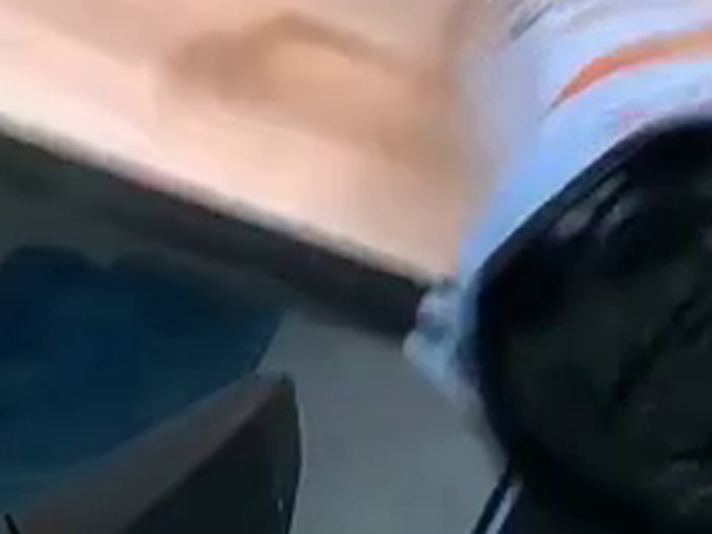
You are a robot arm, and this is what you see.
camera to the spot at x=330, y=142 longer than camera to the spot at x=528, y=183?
yes
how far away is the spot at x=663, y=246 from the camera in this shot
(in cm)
11.2 cm
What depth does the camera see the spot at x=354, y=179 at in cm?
27.4 cm
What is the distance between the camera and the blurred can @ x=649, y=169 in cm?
11.0 cm
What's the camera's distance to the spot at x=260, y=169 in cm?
27.5 cm
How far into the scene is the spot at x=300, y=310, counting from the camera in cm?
29.0 cm
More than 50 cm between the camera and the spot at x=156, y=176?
no
